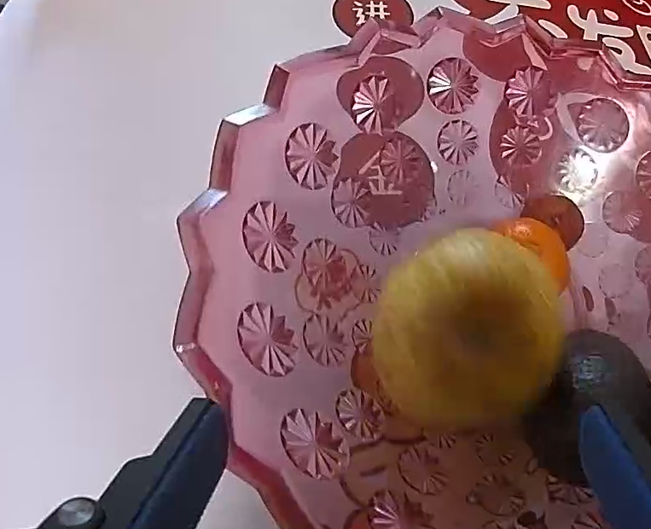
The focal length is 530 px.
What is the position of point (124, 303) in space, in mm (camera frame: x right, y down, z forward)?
(-101, 19, 251)

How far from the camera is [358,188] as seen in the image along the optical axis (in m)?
0.25

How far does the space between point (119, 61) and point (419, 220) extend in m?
0.23

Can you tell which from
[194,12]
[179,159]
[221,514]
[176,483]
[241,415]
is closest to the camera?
[176,483]

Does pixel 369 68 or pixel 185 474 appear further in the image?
pixel 369 68

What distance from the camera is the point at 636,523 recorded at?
0.07 m

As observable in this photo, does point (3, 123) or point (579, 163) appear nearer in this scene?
point (579, 163)

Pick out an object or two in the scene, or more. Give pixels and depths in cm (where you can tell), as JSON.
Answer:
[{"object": "pink glass fruit plate", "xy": [265, 203]}, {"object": "yellow pear", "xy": [470, 327], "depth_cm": 17.2}, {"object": "dark avocado", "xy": [598, 382], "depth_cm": 17.5}]

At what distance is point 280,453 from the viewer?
17.0 centimetres

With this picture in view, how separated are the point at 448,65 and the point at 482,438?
0.18 m

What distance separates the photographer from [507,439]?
21.2 centimetres

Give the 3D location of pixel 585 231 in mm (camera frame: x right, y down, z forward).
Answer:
(139, -18, 258)

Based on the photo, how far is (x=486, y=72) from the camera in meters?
0.25

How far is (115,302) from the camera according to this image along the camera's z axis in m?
0.25

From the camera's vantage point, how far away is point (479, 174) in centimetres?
26.9

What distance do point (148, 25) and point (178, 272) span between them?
0.630 feet

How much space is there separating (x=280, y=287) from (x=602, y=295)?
0.558 feet

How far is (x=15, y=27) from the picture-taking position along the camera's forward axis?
13.09 inches
